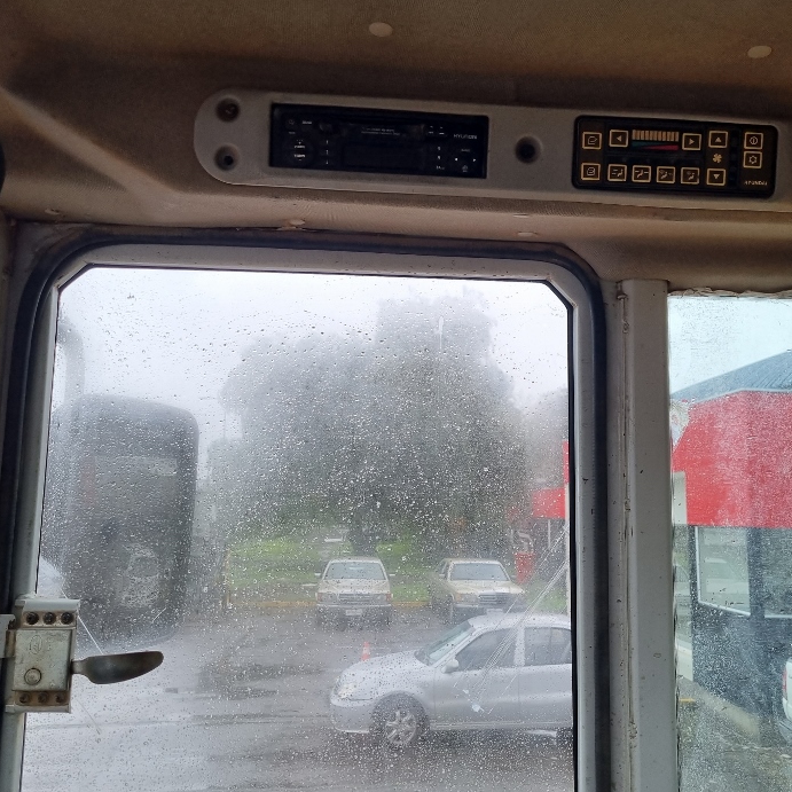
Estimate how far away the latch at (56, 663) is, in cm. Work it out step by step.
Opposite edges: (7, 653), (162, 653)
Real size ≈ 13.0 cm
Size in pixels = 162 - 7 = 155 px
Focal length ≈ 880 px
Distance from the camera = focal length × real size / size in pixels = 880 × 13.0 / 155 = 73.8 cm
